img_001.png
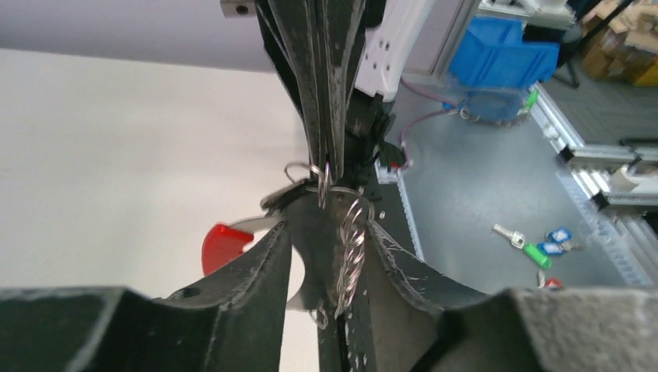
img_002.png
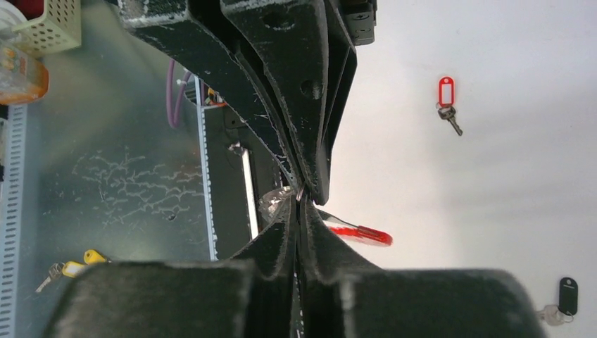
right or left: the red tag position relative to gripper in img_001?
left

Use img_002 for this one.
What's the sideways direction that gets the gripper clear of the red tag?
left

